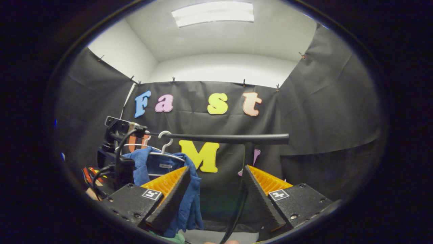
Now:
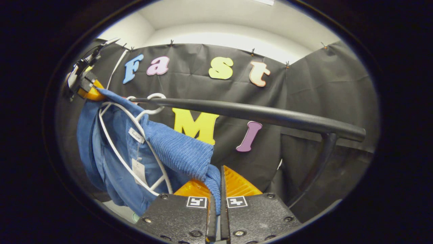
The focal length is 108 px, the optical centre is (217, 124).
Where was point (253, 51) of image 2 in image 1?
[244, 81]
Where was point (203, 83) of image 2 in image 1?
[204, 119]
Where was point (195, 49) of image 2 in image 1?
[193, 87]
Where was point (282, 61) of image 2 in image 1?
[272, 85]
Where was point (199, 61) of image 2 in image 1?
[199, 99]
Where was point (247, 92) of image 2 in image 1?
[243, 124]
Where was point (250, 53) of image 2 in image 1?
[242, 84]
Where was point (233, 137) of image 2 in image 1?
[234, 164]
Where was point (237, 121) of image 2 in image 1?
[237, 150]
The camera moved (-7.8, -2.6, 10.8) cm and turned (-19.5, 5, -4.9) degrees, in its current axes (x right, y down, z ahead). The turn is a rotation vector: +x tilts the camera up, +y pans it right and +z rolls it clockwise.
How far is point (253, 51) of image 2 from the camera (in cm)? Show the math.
Match in image 1: (244, 81)
Lens distortion: too large to triangulate
Depth by eye ≈ 79.6 cm
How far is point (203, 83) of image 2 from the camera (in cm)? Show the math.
Match in image 1: (204, 119)
Lens distortion: too large to triangulate
Depth by eye ≈ 77.8 cm
